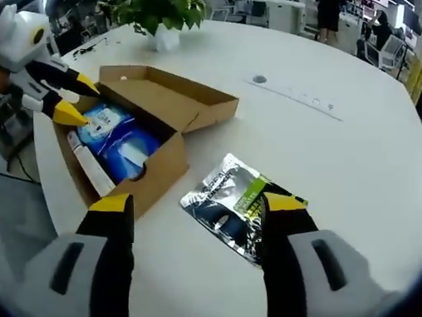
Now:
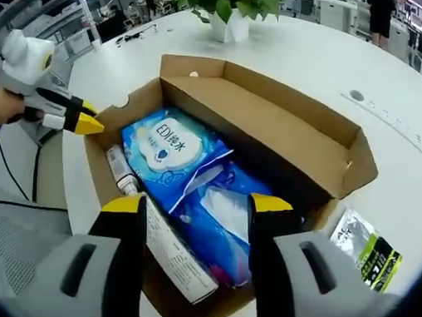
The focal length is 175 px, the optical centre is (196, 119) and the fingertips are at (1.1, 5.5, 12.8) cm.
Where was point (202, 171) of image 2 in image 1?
[118, 132]
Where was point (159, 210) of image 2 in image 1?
[92, 153]
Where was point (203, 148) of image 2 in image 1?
[121, 121]
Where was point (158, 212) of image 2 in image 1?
[92, 154]
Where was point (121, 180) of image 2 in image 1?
[75, 149]
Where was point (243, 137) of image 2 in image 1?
[143, 113]
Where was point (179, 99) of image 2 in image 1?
[111, 96]
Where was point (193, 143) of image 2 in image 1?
[116, 119]
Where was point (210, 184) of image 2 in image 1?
[123, 139]
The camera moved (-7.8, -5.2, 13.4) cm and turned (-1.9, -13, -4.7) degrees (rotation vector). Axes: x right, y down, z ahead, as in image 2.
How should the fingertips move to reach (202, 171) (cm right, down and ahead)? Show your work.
Match in image 1: (118, 132)
Lens distortion: small
Without the rotation = (118, 132) rotated by (1.9, 13, 4.7) degrees = (161, 121)
Shift in y = 121 - 171 = -50 px
Pixels from centre = 121 - 119 = 2 px
Depth = (focal length * move down - pixels from centre * move ahead) / shift = (175 * (-5.2) - 2 * 13.4) / (-50) = (-910 - 26.8) / (-50) = -936.8 / (-50) = 18.7 cm
Right of the camera = (x - centre x) * depth / focal length = (202 - 196) * 18.7 / 175 = 0.6 cm
Down from the camera = (y - centre y) * depth / focal length = (171 - 119) * 18.7 / 175 = 5.6 cm
From the fingertips = (right, down, depth) - fingertips = (0.6, 5.6, 18.7) - (1.1, 5.5, 12.8) = (-0.5, 0.1, 5.9) cm
Between the fingers? no
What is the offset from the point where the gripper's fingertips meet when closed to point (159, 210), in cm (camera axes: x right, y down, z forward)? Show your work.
Match in image 1: (92, 153)
Lens distortion: large, but it mostly cancels out here
Without the rotation = (92, 153) rotated by (1.9, 13, 4.7) degrees = (139, 138)
Shift in y = 138 - 210 = -72 px
Pixels from centre = 138 - 119 = 19 px
Depth = (focal length * move down - pixels from centre * move ahead) / shift = (175 * (-5.2) - 19 * 13.4) / (-72) = (-910 - 254.6) / (-72) = -1164.6 / (-72) = 16.2 cm
Right of the camera ~ -3.7 cm
Down from the camera ~ 9.4 cm
From the fingertips = (right, down, depth) - fingertips = (-3.7, 9.4, 16.2) - (1.1, 5.5, 12.8) = (-4.8, 3.9, 3.4) cm
Between the fingers? no
